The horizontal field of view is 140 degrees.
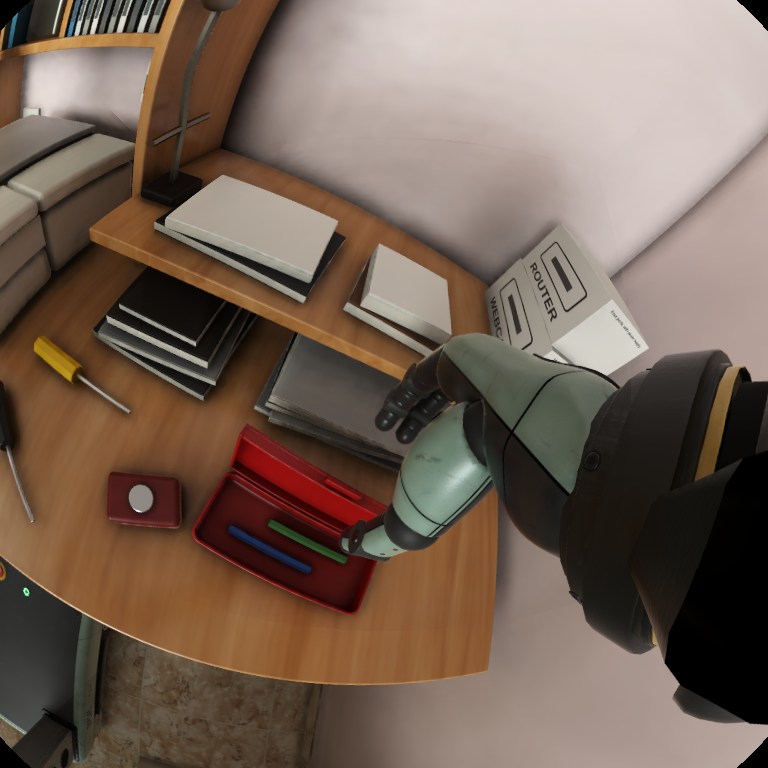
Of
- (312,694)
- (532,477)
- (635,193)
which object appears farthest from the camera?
(312,694)

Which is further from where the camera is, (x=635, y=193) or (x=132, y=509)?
(x=635, y=193)

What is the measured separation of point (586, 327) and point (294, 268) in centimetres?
28.4

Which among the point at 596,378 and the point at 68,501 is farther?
the point at 68,501

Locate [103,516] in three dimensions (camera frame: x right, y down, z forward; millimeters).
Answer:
(-251, 119, 184)

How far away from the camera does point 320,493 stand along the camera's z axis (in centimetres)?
24.9

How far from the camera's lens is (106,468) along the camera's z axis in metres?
0.205

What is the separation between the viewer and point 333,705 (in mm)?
545

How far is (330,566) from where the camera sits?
27.2cm

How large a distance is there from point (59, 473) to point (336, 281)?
34.2cm

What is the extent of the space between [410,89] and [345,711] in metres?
1.249

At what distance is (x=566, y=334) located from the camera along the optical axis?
0.919 feet

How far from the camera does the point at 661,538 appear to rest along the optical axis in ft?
0.058

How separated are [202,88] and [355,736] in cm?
121.4

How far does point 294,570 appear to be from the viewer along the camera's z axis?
25.3 centimetres

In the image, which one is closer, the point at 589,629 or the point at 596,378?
the point at 596,378

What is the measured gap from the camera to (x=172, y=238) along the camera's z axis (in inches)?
8.79

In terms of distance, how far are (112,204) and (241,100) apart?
0.763 ft

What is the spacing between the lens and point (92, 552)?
0.531 feet

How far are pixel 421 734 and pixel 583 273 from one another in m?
0.770

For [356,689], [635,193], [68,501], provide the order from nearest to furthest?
[68,501] < [635,193] < [356,689]

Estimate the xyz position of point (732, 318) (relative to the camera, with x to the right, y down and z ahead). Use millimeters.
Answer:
(429, -81, 207)

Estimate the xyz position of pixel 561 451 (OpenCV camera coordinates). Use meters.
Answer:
(0.036, 0.014, 0.055)
